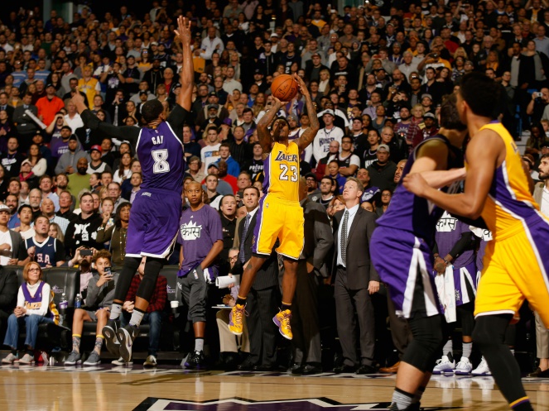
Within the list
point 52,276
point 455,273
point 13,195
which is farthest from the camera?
point 13,195

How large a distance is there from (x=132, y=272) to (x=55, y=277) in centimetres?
635

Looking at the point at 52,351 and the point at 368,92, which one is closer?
the point at 52,351

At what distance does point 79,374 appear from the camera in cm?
1599

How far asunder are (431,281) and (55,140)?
2285 centimetres

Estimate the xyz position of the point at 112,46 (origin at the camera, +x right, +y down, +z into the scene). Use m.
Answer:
(-3.87, -3.79, 38.23)

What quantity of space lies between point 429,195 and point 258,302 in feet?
31.6

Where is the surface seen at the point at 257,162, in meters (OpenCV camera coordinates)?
(-0.28, -0.70, 26.19)

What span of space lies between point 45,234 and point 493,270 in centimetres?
1461

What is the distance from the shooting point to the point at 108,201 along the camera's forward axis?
23.5 metres

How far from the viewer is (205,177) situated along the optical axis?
25.2 metres

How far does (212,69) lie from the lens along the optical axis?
112 feet

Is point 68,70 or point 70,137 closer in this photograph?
point 70,137

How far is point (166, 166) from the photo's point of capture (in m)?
15.0

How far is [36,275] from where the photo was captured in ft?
65.3

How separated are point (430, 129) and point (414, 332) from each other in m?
16.1

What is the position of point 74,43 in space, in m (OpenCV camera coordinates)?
(-4.86, -3.95, 39.07)

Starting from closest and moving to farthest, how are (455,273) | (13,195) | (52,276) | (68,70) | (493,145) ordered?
(493,145) < (455,273) < (52,276) < (13,195) < (68,70)

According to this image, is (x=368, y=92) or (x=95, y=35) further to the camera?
(x=95, y=35)

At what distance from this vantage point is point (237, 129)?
27263mm

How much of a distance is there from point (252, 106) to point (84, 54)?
7.60 meters

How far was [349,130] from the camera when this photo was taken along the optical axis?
89.1 ft

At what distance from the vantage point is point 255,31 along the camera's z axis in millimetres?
36061
